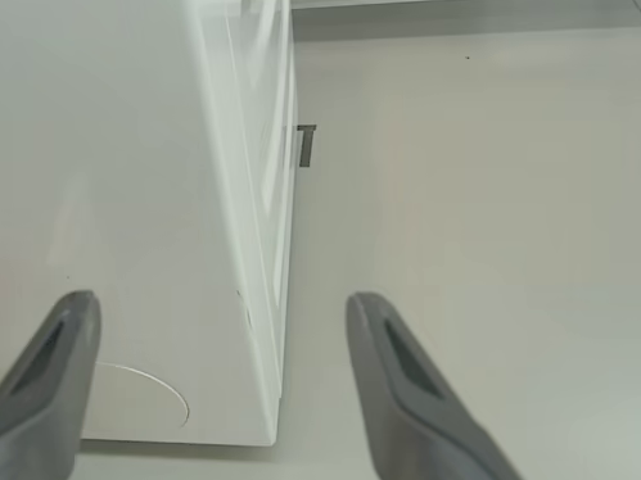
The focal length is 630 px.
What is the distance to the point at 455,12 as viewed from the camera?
901 millimetres

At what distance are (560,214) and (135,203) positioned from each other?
463mm

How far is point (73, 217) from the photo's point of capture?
0.876ft

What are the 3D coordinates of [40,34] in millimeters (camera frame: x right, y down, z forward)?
(-95, -71, 205)

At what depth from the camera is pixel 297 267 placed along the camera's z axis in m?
0.58

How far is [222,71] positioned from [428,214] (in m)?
0.41

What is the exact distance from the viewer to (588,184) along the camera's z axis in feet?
2.14

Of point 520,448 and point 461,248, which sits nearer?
point 520,448

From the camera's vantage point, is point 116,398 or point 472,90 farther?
point 472,90

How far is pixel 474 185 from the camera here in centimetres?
65.5

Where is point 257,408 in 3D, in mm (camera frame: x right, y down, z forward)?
(-38, 103, 386)

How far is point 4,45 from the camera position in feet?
0.68

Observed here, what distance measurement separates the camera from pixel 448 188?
0.65 m

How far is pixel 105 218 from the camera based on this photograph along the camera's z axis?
0.882ft

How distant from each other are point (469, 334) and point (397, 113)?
30.4 cm

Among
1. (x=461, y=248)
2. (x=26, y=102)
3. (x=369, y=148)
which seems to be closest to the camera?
(x=26, y=102)

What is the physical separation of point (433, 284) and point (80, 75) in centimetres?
40.1

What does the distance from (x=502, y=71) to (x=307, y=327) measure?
0.44m

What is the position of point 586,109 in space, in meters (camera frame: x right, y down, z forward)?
(0.275, -0.137, 0.738)

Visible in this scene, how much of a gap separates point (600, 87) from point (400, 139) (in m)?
0.23

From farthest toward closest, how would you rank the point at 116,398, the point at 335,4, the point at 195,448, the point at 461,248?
the point at 335,4, the point at 461,248, the point at 195,448, the point at 116,398

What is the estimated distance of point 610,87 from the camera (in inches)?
30.08
